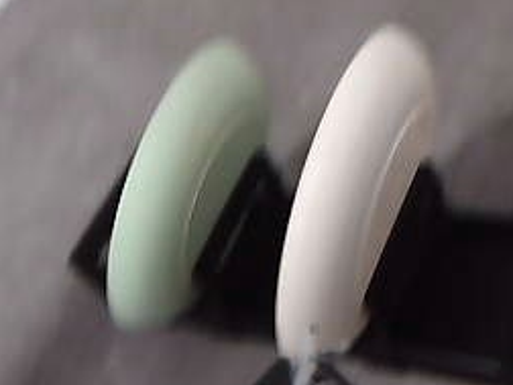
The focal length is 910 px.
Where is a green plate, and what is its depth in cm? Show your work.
Pixel: (204, 131)
Edges: (122, 324), (241, 52)
Apparent size = sqrt((241 - 122)**2 + (324 - 52)**2) = 297 px
Real size ~ 18.1 cm
Distance from the camera = focal length * real size / apparent size = 910 * 18.1 / 297 = 55.5 cm
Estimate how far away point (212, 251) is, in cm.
58.9
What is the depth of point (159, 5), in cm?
95.9
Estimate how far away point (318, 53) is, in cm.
79.4
